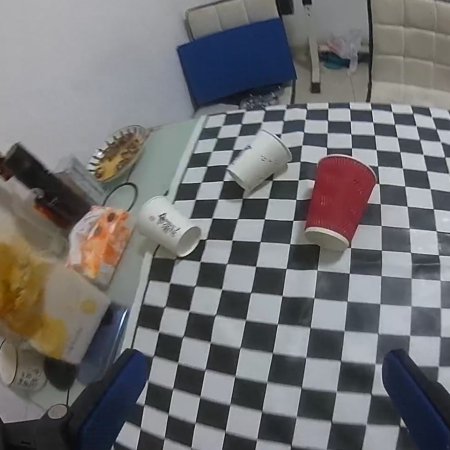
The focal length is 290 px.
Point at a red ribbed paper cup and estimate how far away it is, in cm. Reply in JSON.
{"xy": [345, 181], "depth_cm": 35.0}
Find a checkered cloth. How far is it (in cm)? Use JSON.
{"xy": [267, 334], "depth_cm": 36.9}
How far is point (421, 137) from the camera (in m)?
0.434
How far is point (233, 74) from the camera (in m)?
0.978
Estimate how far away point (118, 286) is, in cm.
45.7
